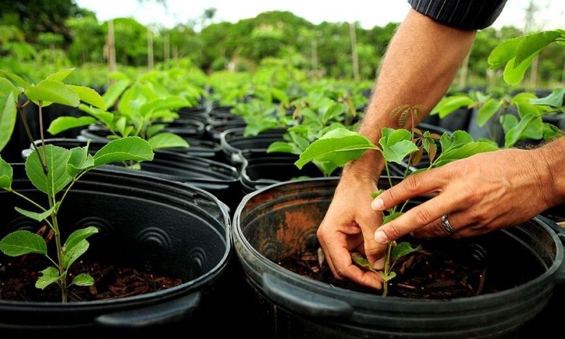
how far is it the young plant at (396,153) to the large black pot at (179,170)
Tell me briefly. Just about 18.9 in.
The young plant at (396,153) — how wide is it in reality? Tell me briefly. Probably around 7.6 in.
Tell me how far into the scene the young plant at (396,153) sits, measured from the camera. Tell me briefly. Approximately 20.3 in.
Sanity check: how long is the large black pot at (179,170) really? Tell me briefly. Maybe 13.8 in.
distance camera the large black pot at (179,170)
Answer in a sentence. The camera is 35.8 in from the large black pot at (179,170).
